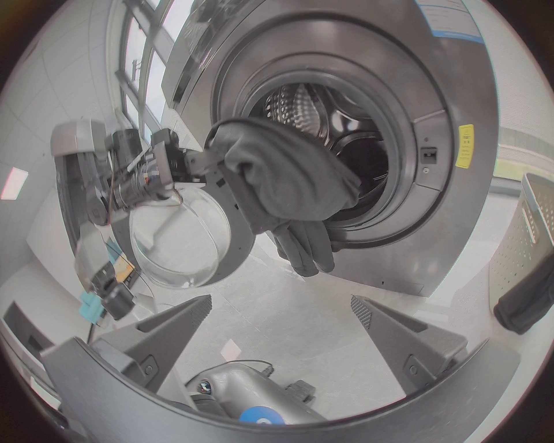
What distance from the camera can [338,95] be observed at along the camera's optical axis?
32.9 centimetres

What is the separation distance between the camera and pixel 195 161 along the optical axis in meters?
0.190

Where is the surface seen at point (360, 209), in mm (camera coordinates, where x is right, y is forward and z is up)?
(183, 307, 26)

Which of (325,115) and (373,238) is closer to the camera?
(373,238)

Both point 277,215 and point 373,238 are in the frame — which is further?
point 373,238

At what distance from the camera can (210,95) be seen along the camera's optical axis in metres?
0.222

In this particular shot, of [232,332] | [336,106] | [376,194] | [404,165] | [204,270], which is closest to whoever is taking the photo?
[404,165]

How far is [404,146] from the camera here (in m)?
0.142

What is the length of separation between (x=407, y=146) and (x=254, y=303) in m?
0.706

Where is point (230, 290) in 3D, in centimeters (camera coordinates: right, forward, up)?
(-24.7, 72.6, -36.7)

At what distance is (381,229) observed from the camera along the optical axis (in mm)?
272

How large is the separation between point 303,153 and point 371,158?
0.407 m

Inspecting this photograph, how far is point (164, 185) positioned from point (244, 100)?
0.191 meters

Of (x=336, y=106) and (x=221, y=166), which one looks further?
(x=336, y=106)

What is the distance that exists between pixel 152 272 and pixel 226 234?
0.285 metres

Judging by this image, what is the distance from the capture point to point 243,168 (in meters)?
0.198

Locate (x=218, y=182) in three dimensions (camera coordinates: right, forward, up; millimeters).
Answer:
(-147, 353, 96)

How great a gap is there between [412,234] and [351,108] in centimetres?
36.4

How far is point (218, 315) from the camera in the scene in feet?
2.120

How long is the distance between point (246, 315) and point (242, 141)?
2.168 feet

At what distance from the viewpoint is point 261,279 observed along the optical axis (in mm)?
685

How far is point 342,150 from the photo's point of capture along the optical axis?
471 millimetres

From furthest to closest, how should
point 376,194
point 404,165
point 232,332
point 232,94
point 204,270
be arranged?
point 232,332, point 204,270, point 376,194, point 232,94, point 404,165
